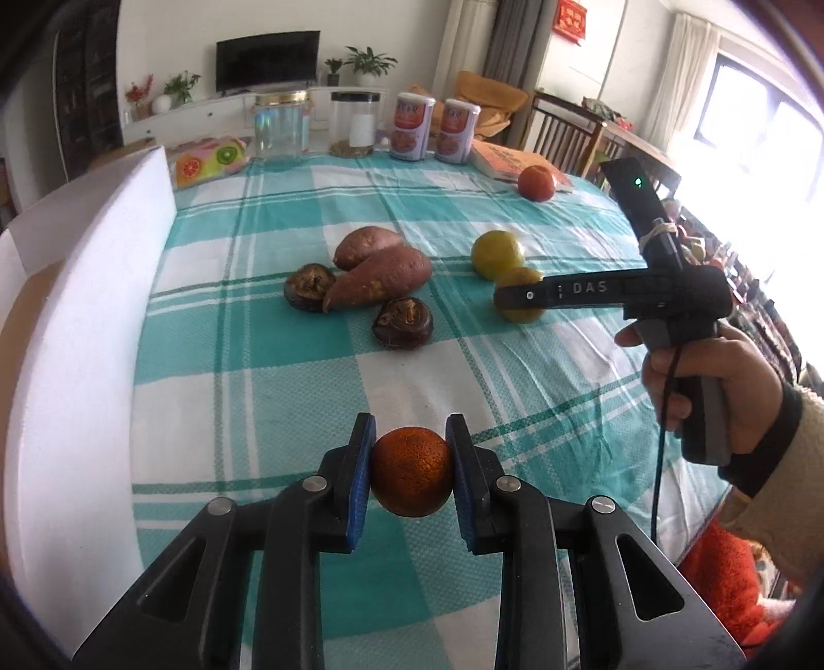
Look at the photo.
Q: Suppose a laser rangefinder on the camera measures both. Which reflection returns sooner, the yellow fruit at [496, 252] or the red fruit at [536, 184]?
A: the yellow fruit
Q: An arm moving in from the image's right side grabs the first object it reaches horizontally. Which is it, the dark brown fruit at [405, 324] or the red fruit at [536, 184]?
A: the red fruit
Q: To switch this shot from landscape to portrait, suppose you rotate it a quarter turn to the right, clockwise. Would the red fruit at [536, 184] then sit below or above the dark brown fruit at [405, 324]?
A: below
